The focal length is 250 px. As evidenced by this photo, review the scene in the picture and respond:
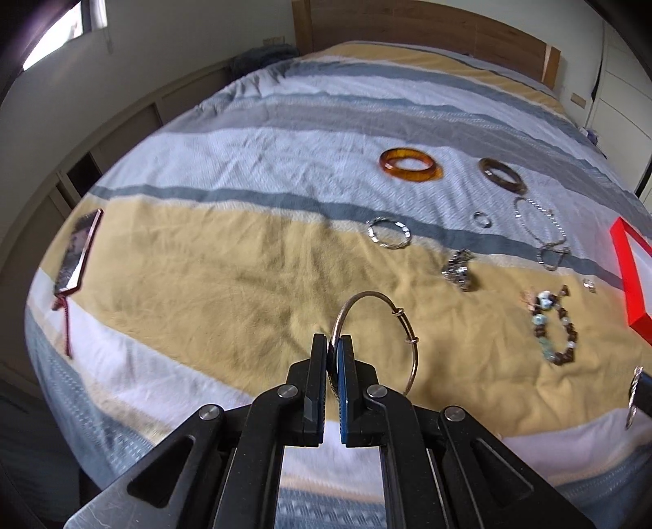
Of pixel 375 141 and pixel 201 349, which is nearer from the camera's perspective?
pixel 201 349

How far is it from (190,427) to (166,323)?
154 millimetres

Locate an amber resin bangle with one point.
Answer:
[411,163]

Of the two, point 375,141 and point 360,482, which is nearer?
point 360,482

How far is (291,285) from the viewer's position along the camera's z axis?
0.20m

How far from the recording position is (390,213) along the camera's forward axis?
0.24 meters

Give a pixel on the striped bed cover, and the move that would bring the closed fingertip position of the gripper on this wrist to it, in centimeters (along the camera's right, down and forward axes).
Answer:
[227,285], offset (-8.6, -2.8, 6.6)

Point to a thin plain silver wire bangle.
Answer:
(377,338)

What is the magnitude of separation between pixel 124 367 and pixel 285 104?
1.851 feet

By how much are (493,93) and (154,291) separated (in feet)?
4.03

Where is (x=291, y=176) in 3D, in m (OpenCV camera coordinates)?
(-0.047, -0.118, 0.275)

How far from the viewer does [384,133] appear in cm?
35.1

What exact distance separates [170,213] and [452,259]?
0.31 meters

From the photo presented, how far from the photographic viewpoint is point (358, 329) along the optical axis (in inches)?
6.99

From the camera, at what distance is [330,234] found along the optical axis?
0.22 m

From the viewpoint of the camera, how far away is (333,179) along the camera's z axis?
0.27m

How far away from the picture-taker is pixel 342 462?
0.401ft

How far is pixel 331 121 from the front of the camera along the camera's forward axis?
0.38 m

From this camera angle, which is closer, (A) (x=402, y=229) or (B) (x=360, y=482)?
(B) (x=360, y=482)

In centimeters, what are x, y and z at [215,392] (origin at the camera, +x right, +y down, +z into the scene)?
(-7.9, 7.9, 14.5)
